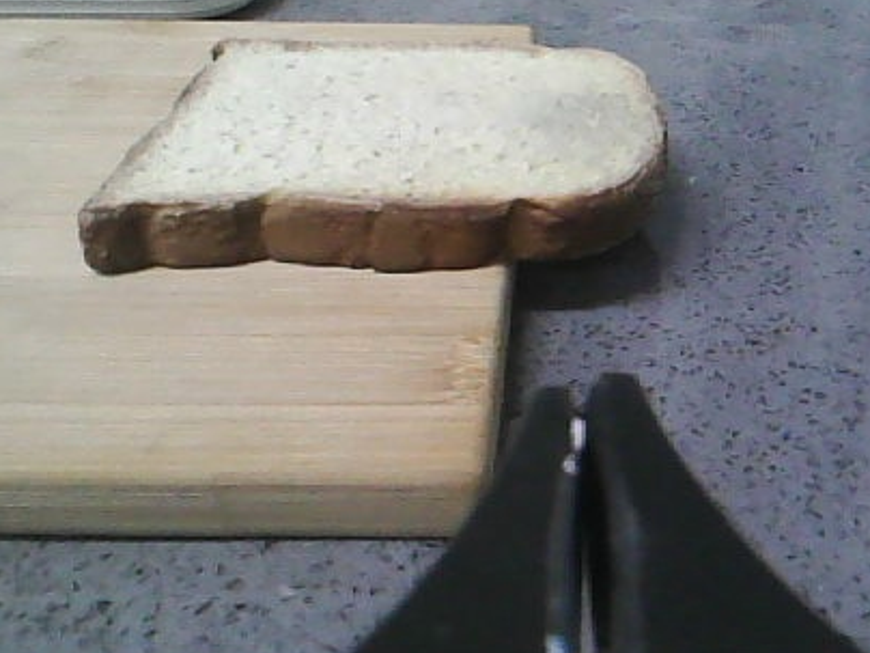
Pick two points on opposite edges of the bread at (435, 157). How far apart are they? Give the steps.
Actual size ≈ 13.8 cm
Edge pixels: (123, 157), (664, 157)
Apparent size = 664 - 123 = 541 px
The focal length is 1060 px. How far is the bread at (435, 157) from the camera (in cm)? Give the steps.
Distance from the camera = focal length * actual size / apparent size = 1060 * 13.8 / 541 = 27.0 cm
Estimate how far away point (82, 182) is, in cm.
29.7
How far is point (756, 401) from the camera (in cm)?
23.9
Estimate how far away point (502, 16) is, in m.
0.467
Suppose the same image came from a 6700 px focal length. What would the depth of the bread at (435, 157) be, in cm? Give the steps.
Distance from the camera = focal length * actual size / apparent size = 6700 * 13.8 / 541 = 170.9 cm
